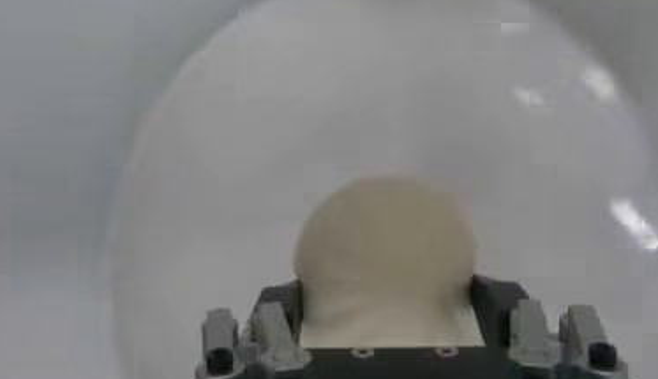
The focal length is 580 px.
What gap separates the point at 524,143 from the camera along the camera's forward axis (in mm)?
328

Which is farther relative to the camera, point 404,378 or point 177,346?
point 177,346

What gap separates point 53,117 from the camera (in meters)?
0.295

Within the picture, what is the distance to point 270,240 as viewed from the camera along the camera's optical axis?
0.311 m

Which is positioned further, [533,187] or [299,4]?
[533,187]

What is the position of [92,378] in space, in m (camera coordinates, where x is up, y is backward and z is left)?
(-0.095, -0.305, 0.119)

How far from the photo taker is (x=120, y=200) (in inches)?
11.44

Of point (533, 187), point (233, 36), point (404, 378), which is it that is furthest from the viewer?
point (533, 187)

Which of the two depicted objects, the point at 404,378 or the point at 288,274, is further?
the point at 288,274

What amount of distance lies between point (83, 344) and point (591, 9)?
1.119 feet

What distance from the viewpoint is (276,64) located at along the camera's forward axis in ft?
0.970

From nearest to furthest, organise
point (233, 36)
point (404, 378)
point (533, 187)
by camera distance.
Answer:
point (404, 378)
point (233, 36)
point (533, 187)

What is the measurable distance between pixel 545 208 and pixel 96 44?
26.2cm

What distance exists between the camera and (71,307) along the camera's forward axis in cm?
30.2

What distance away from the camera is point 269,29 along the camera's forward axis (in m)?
0.291

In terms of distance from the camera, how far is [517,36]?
30.9cm

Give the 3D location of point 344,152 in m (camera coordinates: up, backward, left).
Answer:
(0.020, -0.314, -0.009)

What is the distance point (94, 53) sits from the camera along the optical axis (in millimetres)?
296

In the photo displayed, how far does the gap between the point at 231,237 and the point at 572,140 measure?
0.198 meters

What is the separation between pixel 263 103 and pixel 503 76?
0.133 metres

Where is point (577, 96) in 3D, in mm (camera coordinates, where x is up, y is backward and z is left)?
(53, -318, -141)

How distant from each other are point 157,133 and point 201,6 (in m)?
0.071

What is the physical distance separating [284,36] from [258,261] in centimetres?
11.8
